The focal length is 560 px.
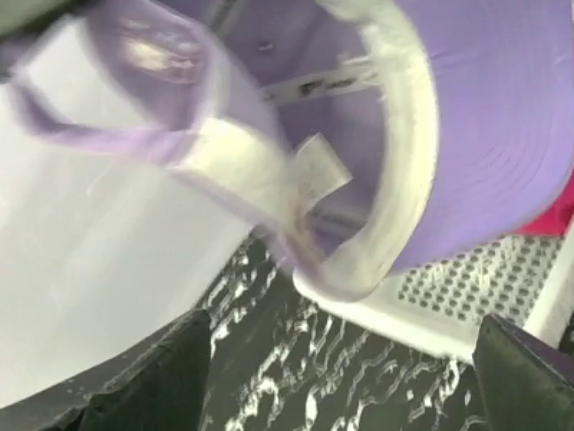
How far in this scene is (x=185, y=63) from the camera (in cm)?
21.1

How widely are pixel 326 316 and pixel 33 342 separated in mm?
425

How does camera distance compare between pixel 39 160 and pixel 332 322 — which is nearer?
pixel 332 322

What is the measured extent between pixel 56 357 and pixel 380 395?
50.4 centimetres

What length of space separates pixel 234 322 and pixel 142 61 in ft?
1.889

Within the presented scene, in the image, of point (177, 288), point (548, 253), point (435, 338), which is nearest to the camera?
point (435, 338)

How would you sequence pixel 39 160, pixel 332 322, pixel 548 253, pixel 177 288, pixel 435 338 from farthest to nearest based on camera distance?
pixel 177 288
pixel 39 160
pixel 332 322
pixel 548 253
pixel 435 338

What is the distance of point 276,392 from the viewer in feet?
2.050

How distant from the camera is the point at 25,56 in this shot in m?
0.236

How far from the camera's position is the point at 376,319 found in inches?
17.00

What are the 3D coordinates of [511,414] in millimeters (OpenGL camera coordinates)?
(46, -41, -110)

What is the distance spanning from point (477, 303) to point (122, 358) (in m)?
0.435

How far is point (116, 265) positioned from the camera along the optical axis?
2.631 feet

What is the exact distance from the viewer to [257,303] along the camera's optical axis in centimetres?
73.6

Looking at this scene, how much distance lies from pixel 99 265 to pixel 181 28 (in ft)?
2.102

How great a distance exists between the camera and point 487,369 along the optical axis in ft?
0.421

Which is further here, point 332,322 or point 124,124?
point 124,124

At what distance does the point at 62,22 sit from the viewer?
22.0 cm

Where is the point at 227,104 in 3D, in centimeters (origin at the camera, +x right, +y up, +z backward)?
(-2.0, 3.8, -19.7)

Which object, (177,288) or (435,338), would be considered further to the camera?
(177,288)

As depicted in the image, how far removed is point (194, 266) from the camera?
0.849m

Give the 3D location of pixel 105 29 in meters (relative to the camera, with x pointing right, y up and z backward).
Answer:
(-0.064, 0.066, -0.210)

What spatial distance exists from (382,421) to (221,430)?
233 millimetres
